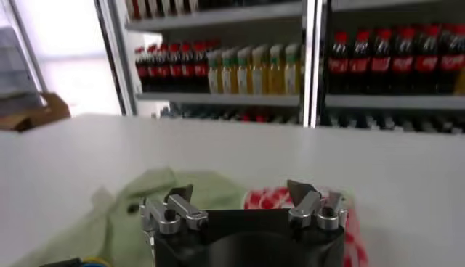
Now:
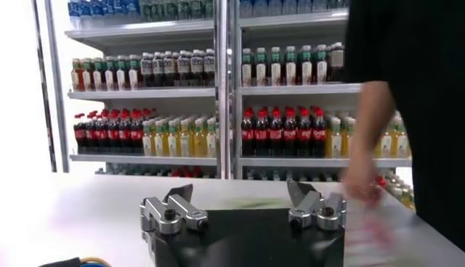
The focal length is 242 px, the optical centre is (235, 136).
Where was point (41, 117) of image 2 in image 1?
[105, 57]
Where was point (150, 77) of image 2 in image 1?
out of view
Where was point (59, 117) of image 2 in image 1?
[121, 53]
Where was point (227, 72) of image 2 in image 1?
out of view
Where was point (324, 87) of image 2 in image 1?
out of view
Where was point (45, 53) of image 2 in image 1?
out of view
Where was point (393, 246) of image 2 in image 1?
out of view
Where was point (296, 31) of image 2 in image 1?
out of view
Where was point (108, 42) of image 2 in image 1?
out of view
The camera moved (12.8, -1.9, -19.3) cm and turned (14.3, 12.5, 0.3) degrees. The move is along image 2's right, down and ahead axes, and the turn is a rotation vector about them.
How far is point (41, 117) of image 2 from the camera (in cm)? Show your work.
In image 1: (105, 57)
Lens distortion: small
With the camera's turn undone = (105, 57) rotated by (-14.3, -12.5, -0.3) degrees = (36, 114)
Parallax in x = 36 - 41 = -5 px, too small to triangulate
Depth by eye: about 219.0 cm
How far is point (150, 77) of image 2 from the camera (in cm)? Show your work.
In image 1: out of view, so can't triangulate
Depth by eye: about 132.5 cm
